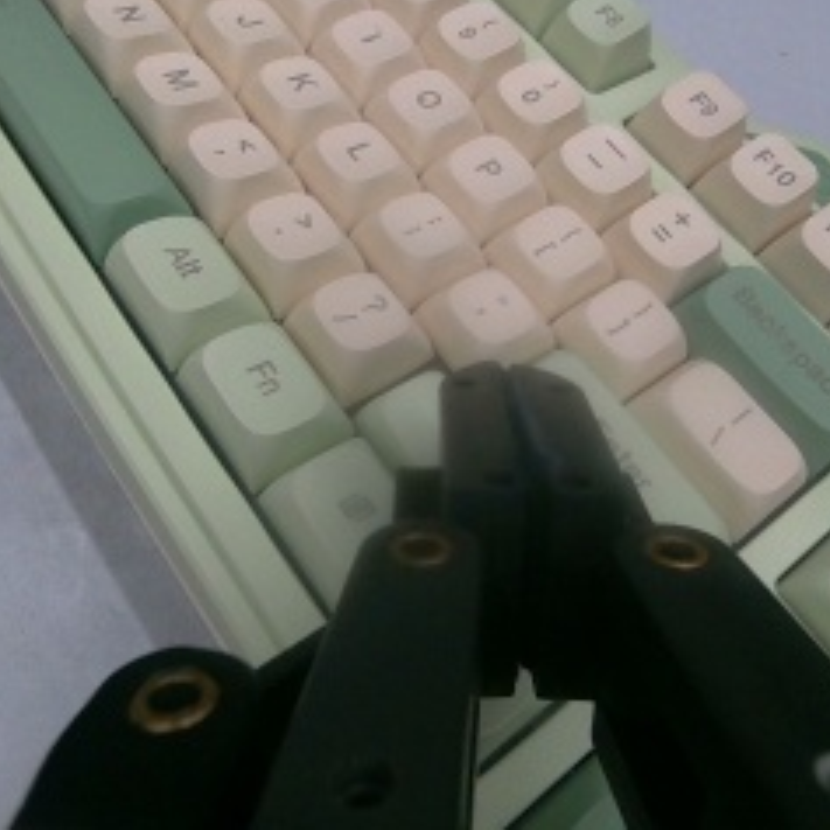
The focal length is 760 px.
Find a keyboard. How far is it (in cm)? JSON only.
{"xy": [323, 194], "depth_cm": 13.1}
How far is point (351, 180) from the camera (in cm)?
12.9
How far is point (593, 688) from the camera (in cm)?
7.8
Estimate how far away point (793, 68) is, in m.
0.234
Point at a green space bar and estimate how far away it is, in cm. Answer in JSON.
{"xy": [103, 180], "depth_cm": 12.0}
